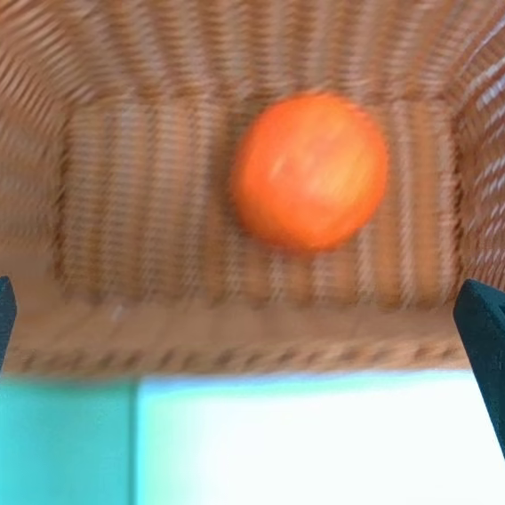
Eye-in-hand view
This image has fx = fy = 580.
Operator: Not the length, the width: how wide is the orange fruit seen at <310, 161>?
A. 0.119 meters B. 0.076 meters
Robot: B
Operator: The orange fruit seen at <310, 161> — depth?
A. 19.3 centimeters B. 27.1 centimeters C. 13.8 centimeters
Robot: B
